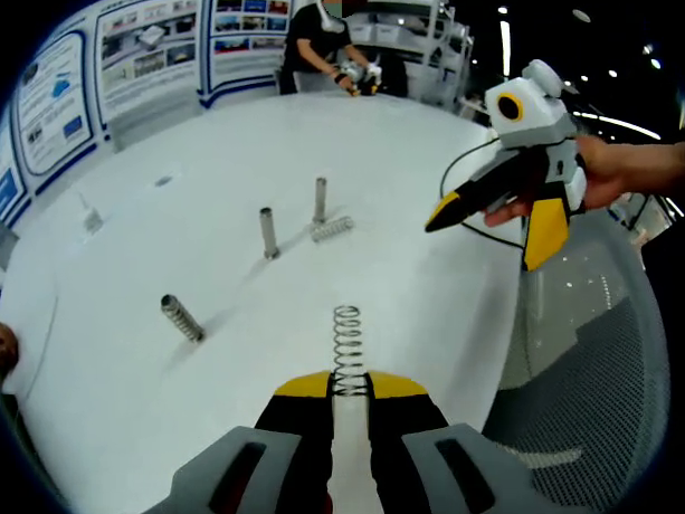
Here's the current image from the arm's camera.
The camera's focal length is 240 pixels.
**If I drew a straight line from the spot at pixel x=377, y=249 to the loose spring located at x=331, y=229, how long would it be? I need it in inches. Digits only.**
2.3

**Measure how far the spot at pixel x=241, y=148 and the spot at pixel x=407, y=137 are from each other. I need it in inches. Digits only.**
17.3

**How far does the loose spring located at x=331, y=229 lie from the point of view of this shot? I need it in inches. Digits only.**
10.7

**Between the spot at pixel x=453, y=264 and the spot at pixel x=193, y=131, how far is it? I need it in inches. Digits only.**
31.9

